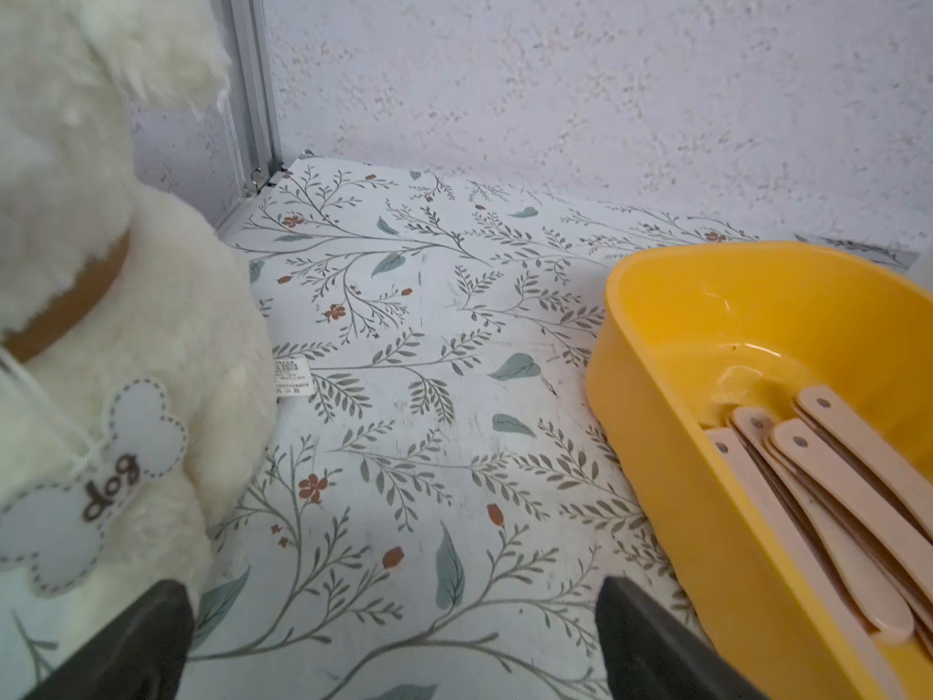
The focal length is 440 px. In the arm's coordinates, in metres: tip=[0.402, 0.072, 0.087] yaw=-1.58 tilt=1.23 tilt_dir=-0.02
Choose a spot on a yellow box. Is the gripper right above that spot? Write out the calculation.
Yellow box: at (733, 325)
Where the gripper would land: (401, 679)
Gap right in the picture ≈ 0.193 m
Gap up in the picture ≈ 0.157 m
Picture right, in the arm's axes = (cos(yaw), sin(yaw)) = (cos(-1.58), sin(-1.58)) = (-0.009, -1.000)
Picture up, in the arm's axes = (-sin(yaw), cos(yaw)) = (1.000, -0.009)
Move = gap right × picture right + gap up × picture up = 0.193 × (-0.009, -1.000) + 0.157 × (1.000, -0.009) = (0.155, -0.194) m
Target = tip + move = (0.402, 0.072) + (0.155, -0.194) = (0.557, -0.122) m
Distance to move = √(0.155² + (-0.194)²) = 0.248 m
Lined up (within 0.02 m)? 0.248 ≥ 0.02, so no
